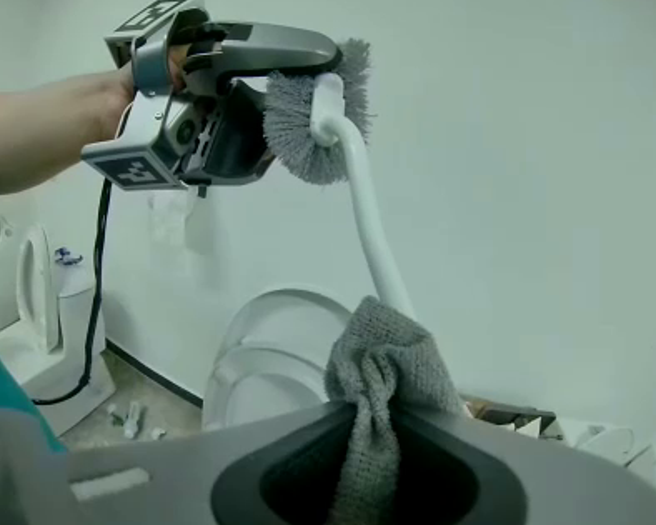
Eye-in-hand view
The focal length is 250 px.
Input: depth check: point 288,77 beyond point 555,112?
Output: no
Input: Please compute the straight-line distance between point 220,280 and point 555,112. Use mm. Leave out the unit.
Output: 1046
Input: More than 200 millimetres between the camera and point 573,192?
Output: yes
